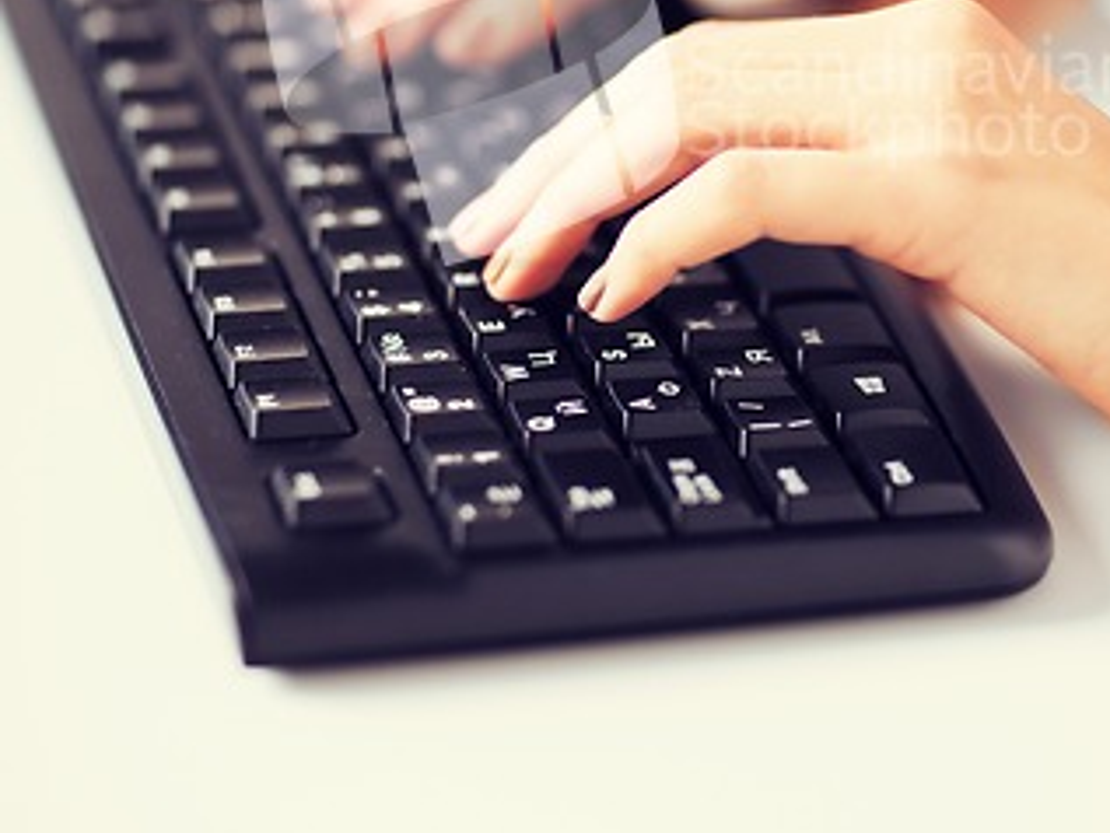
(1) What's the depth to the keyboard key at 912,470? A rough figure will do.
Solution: 53cm
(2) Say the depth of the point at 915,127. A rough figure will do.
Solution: 57cm
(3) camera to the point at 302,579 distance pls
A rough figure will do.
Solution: 51cm
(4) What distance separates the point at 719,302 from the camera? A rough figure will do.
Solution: 57cm
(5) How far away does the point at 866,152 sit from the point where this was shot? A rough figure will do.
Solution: 57cm
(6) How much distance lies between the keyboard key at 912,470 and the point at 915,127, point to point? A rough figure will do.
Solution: 6cm
